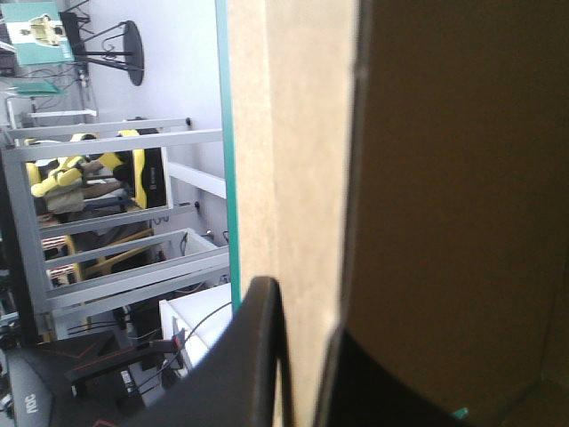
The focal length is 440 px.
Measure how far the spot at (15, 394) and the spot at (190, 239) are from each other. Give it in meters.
1.67 m

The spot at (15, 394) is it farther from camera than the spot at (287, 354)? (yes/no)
yes

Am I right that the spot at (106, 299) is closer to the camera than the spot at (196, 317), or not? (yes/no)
no

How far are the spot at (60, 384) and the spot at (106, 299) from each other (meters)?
0.48 m

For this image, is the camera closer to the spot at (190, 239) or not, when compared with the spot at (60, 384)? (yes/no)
no

